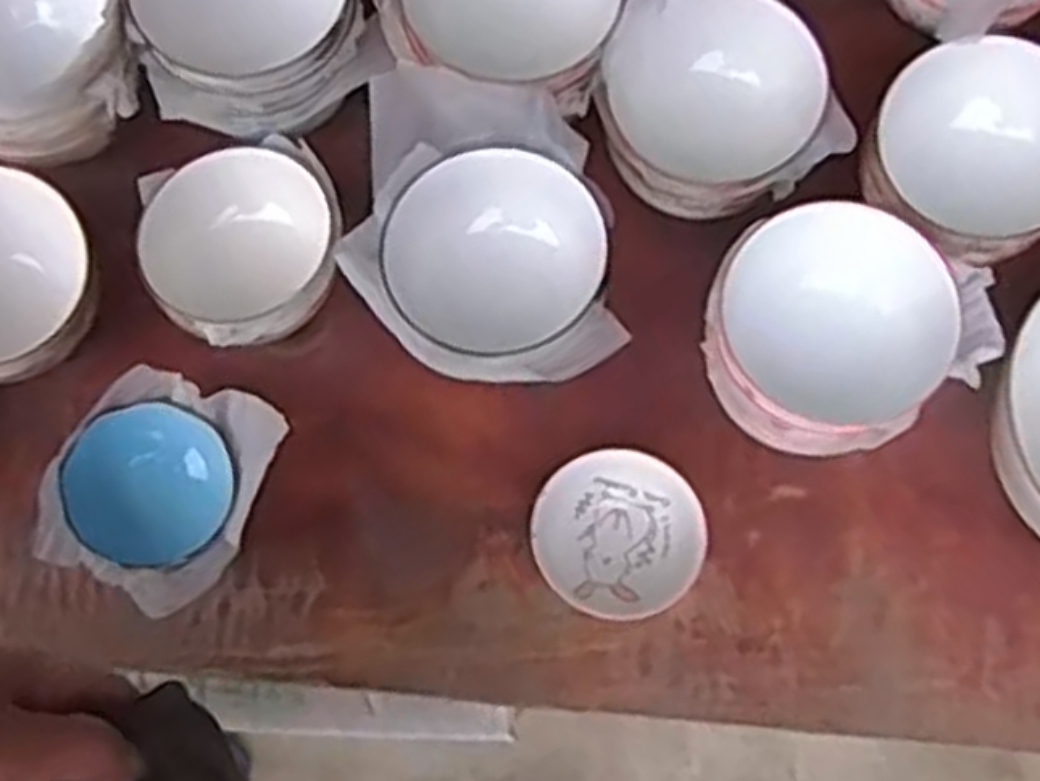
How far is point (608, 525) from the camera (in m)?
0.69
